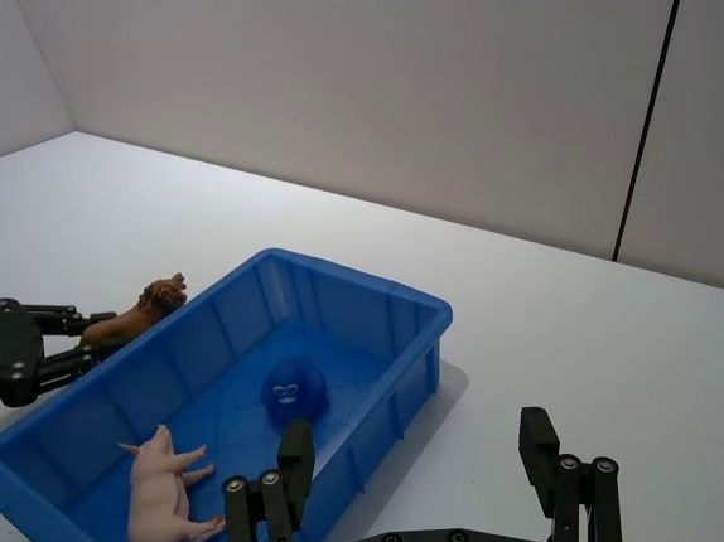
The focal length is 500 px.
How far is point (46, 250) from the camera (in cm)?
58.2
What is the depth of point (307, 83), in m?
0.578
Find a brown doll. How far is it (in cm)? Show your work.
Pixel: (164, 296)
Opposite edges: (93, 345), (184, 282)
Size in pixels = sqrt((184 - 93)^2 + (345 - 282)^2) = 111 px
Real size ≈ 8.4 cm
Depth = focal length * real size / size in pixels = 500 * 8.4 / 111 = 37.8 cm
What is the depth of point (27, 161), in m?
0.780
